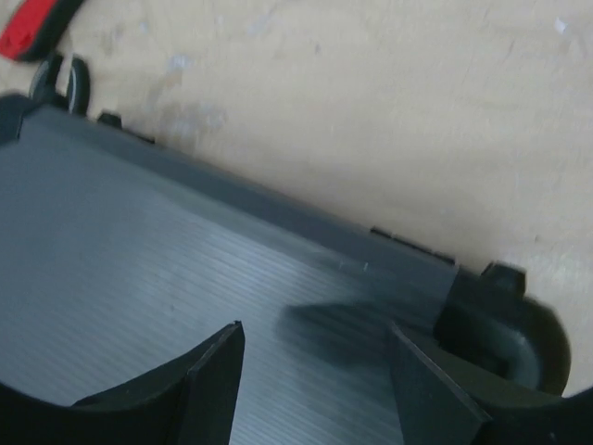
Which one is less deep in the scene, pixel <229, 338> or pixel <239, 298>? pixel <229, 338>
How far are pixel <235, 166> and pixel <470, 162> from each other (cm)? Digits only. 15.8
Which is the more distant of pixel <470, 162> and pixel <411, 413>? pixel <470, 162>
Quick one: pixel <486, 355> or pixel <235, 166>, which is farther out from the camera? pixel <235, 166>
Please verify whether the lens is less than 60 cm from pixel <172, 111>. Return a boolean. true
